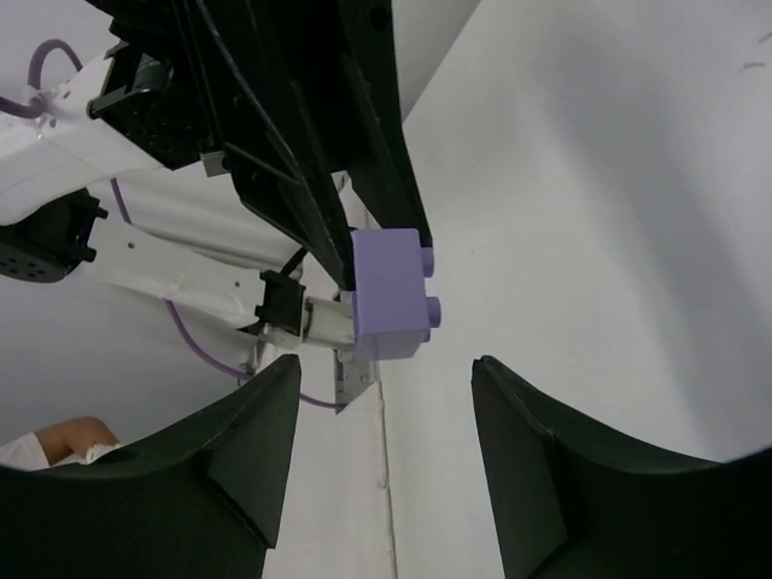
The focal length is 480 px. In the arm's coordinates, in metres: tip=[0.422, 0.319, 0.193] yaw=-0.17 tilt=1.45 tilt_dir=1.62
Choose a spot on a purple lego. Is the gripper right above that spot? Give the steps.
Purple lego: at (395, 316)
Where the gripper would land: (735, 423)
Offset right in the image: about 0.023 m (measured in the arm's xy plane; from this camera angle, the point appears left of the landing spot)
Offset up in the image: about 0.005 m
Image right, in the arm's axes = (cos(yaw), sin(yaw)) = (cos(-0.17), sin(-0.17)) = (0.986, -0.169)
Image up, in the arm's axes = (-sin(yaw), cos(yaw)) = (0.169, 0.986)
Move = offset right * image right + offset up * image up = 0.023 * (0.986, -0.169) + 0.005 * (0.169, 0.986) = (0.024, 0.001) m
Goal = tip + move = (0.422, 0.319) + (0.024, 0.001) = (0.446, 0.320) m
Length of the move = sqrt(0.024^2 + 0.001^2) = 0.024 m
Lined up (within 0.02 m)? 0.024 >= 0.02, so no
